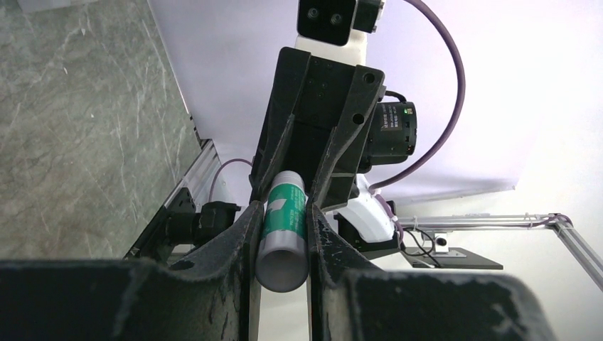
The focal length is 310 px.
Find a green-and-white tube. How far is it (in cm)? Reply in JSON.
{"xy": [277, 253], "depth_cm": 8.7}
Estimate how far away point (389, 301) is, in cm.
3.1
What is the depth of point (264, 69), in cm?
70.6
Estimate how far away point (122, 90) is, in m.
0.516
